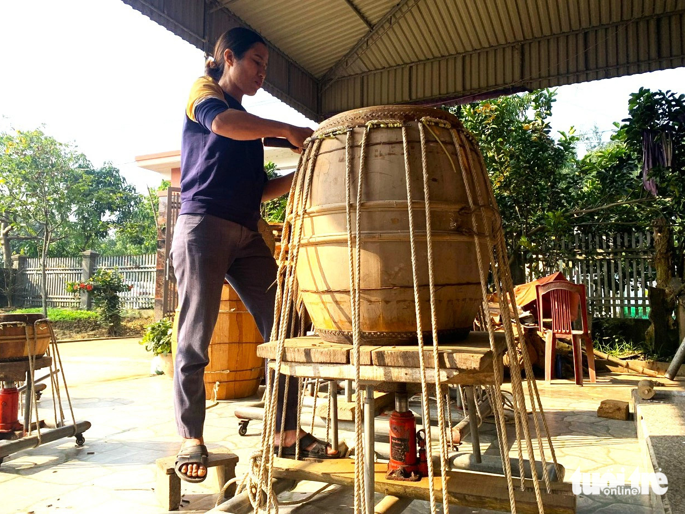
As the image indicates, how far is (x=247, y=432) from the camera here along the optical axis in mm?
3275

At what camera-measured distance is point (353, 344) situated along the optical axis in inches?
53.1

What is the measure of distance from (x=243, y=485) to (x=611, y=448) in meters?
2.18

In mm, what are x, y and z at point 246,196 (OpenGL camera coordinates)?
(-398, 252, -2060)

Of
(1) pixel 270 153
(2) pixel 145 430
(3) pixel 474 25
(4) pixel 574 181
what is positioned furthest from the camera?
(1) pixel 270 153

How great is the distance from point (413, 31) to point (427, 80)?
56cm

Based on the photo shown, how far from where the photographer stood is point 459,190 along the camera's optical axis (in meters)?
1.48

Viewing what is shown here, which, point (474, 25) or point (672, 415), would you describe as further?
point (474, 25)

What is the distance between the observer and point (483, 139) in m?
8.25

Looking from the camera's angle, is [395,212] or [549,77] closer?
[395,212]

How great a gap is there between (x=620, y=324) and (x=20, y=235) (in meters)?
19.2

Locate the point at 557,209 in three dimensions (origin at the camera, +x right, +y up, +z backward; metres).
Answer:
(3.41, 0.76, -7.91)

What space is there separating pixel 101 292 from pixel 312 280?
491 inches

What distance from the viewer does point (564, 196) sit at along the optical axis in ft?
26.1

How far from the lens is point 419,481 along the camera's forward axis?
149 centimetres

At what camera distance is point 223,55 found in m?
2.13

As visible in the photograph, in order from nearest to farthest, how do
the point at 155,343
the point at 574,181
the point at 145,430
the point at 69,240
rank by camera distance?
the point at 145,430
the point at 155,343
the point at 574,181
the point at 69,240

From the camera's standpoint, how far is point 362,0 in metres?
4.64

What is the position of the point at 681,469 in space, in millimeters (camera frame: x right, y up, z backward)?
(1162, -725, -1708)

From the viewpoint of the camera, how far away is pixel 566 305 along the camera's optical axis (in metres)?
5.27

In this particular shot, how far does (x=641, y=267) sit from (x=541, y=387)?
3.57 meters

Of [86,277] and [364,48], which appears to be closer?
[364,48]

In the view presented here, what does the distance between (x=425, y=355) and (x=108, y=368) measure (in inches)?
245
